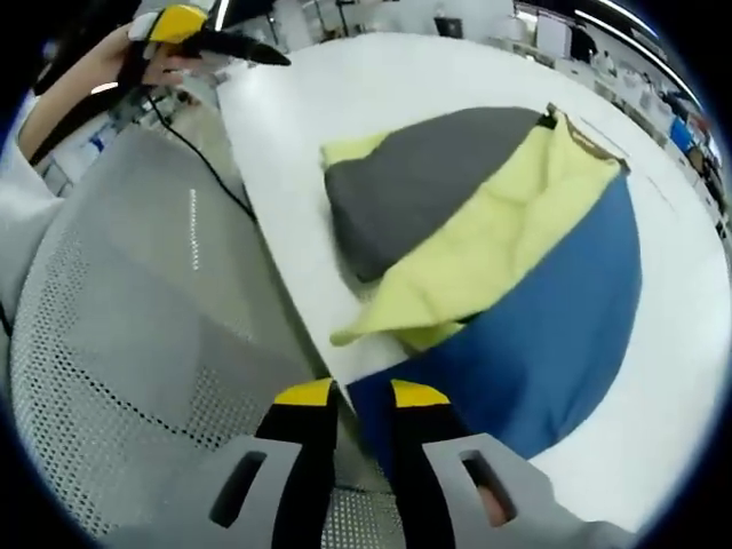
ok so the worktop at (378, 80) and point (522, 238), which one is further away from the camera in this shot
=> worktop at (378, 80)
ok so point (300, 85) and the garment at (503, 263), which one is further away from the camera in this shot
=> point (300, 85)
ok so point (313, 331) and point (227, 141), which one is further away from the camera in this shot
=> point (227, 141)
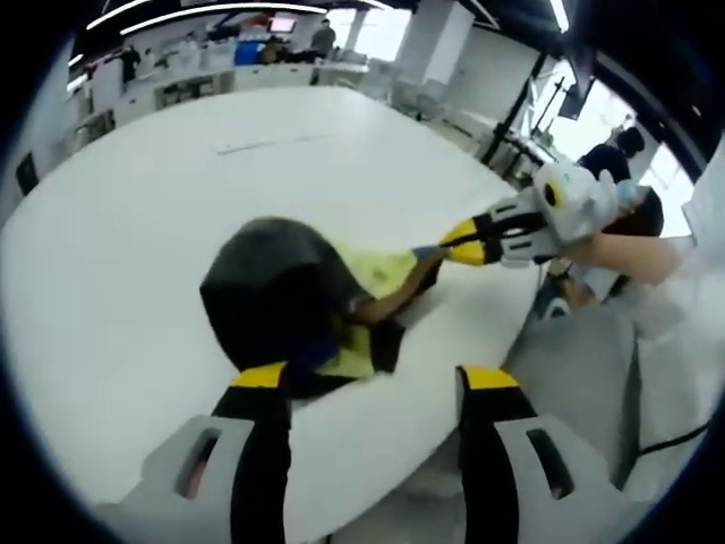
ok so point (287, 237) and point (478, 73), which one is further away from the camera in this shot
=> point (478, 73)
ok so point (369, 120) and point (532, 359), which one is further away from the camera in this shot
=> point (369, 120)
ok so point (455, 104) and point (296, 427), which one is further away from the camera in this shot
=> point (455, 104)
